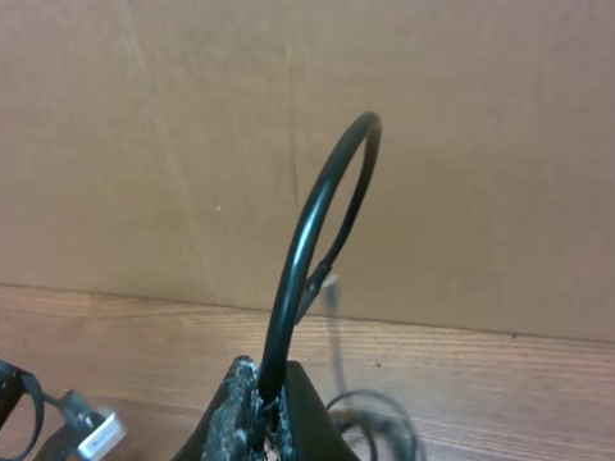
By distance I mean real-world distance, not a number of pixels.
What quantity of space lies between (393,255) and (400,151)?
16.1 centimetres

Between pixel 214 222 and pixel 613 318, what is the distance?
0.53 m

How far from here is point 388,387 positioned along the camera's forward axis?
574 mm

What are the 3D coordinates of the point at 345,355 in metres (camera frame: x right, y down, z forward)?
(0.054, 0.181, 0.608)

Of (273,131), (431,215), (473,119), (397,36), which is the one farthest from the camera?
(431,215)

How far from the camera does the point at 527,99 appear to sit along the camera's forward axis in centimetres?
35.7

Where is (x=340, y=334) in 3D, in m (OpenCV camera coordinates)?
(0.048, 0.157, 0.630)

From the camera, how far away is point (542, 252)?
0.49m

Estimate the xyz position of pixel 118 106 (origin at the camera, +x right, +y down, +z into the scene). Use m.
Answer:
(-0.194, -0.127, 0.411)

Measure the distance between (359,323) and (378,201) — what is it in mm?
248

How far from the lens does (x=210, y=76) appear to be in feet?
1.23

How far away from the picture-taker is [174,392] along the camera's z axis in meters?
0.58

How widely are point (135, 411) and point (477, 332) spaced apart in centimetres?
50.3

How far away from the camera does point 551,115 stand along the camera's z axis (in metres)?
0.36

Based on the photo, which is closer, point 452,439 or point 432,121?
point 432,121

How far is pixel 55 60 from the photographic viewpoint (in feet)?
1.25

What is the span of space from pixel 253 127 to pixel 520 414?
0.48 m

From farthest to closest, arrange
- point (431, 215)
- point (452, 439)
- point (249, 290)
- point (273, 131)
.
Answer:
point (249, 290)
point (452, 439)
point (431, 215)
point (273, 131)

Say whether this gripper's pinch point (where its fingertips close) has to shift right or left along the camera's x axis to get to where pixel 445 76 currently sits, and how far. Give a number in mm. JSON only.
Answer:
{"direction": "right", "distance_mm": 120}

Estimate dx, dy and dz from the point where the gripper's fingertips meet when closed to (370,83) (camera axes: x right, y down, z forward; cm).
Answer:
(6.1, -16.2, 26.9)

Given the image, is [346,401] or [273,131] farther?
[346,401]

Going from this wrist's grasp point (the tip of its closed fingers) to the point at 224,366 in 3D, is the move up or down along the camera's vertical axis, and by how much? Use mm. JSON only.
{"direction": "down", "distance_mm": 166}

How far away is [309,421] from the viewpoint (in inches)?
2.56

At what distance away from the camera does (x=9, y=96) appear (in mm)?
417

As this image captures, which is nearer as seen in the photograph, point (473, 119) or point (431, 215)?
point (473, 119)

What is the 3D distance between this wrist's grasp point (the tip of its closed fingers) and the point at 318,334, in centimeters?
55.2

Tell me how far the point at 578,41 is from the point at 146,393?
2.066ft
